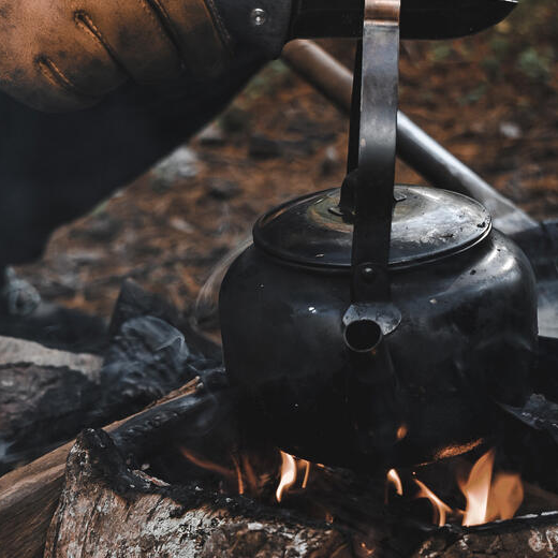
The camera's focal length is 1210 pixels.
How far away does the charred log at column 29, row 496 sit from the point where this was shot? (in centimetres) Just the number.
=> 57.1
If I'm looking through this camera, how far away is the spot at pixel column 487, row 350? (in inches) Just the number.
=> 21.0
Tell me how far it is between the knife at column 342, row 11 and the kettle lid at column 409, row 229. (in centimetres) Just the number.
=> 10.3
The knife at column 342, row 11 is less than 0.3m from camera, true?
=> no
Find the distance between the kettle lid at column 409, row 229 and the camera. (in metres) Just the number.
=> 0.543
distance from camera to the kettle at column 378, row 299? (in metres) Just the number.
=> 0.504
